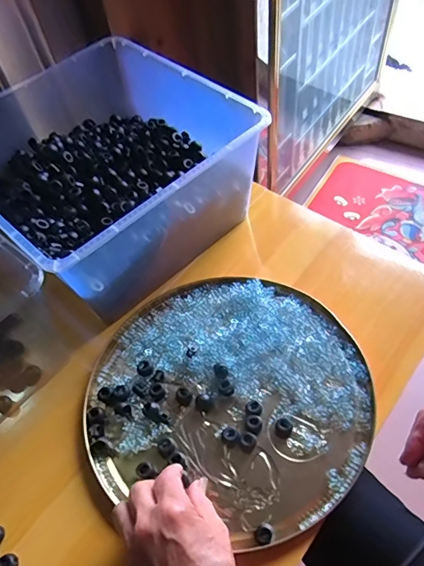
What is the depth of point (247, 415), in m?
0.459
